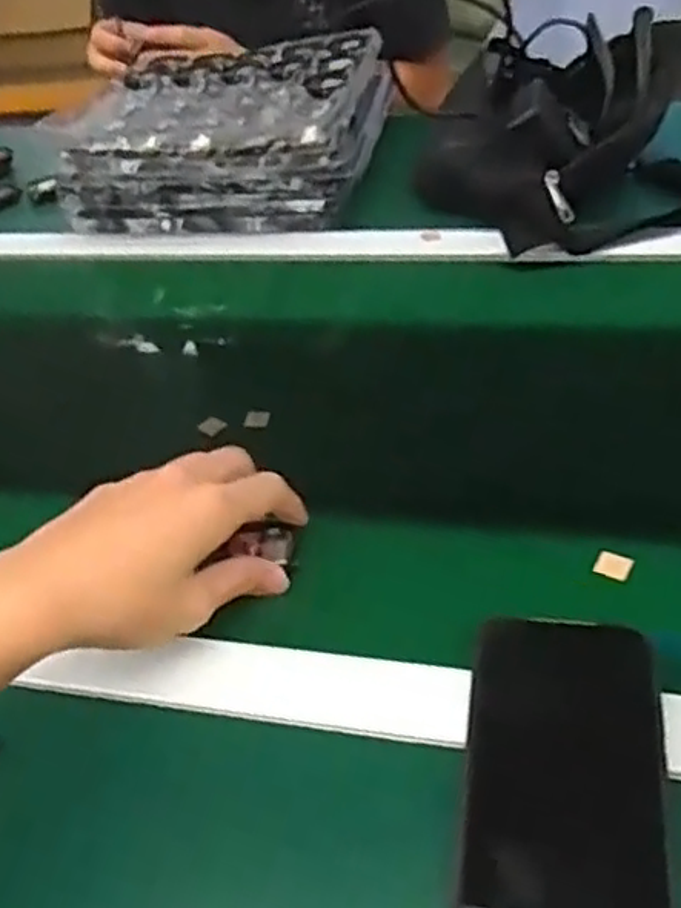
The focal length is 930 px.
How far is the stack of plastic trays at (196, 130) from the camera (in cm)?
91.5
